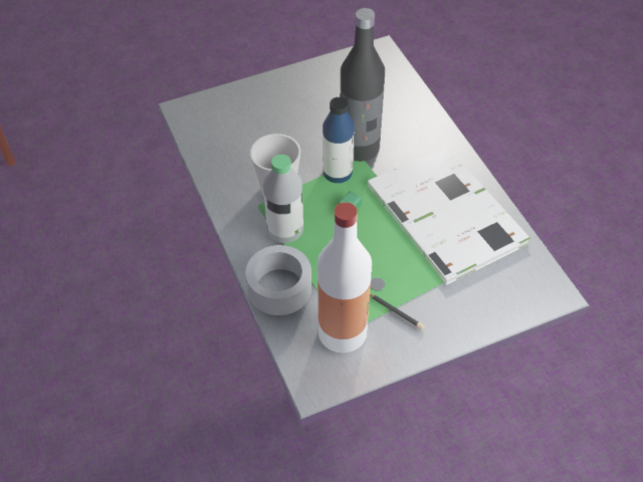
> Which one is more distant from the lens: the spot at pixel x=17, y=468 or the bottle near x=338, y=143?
spot at pixel x=17, y=468
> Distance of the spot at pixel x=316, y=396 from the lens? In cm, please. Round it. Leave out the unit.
130
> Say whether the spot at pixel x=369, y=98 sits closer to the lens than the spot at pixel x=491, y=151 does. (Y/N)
Y
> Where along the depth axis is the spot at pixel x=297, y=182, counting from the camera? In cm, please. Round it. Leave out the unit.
139
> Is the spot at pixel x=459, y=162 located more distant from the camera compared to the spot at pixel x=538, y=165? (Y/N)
N
